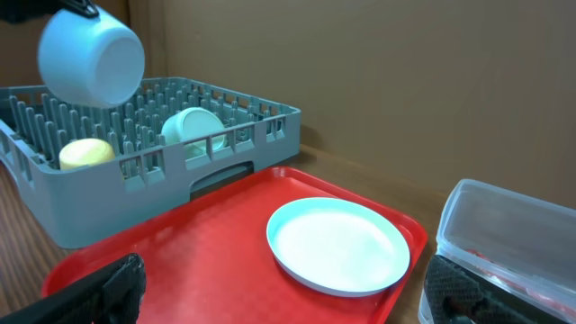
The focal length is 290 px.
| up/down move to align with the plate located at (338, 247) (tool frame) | down 0.195 m |
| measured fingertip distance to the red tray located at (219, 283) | 0.257 m |
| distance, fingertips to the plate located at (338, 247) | 0.313 m |
